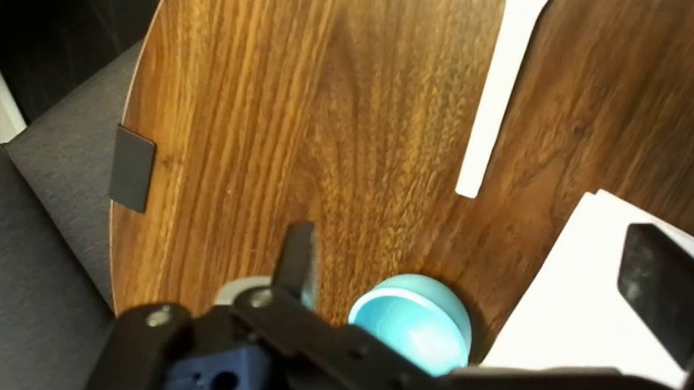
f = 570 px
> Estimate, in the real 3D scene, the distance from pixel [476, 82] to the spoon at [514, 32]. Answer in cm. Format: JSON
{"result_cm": 2.7}
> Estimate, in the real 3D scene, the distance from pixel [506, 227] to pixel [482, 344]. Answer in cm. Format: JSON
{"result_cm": 7.2}
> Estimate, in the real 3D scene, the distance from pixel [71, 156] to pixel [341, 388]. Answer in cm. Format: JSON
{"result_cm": 133.0}
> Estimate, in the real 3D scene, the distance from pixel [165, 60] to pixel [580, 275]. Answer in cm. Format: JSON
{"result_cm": 24.3}
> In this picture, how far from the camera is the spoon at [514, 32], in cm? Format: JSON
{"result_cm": 24.4}
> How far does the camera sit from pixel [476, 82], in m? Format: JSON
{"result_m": 0.258}
